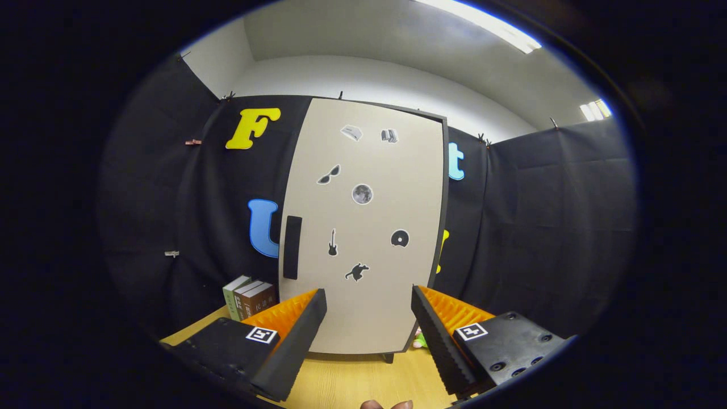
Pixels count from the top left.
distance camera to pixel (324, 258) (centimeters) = 27.6
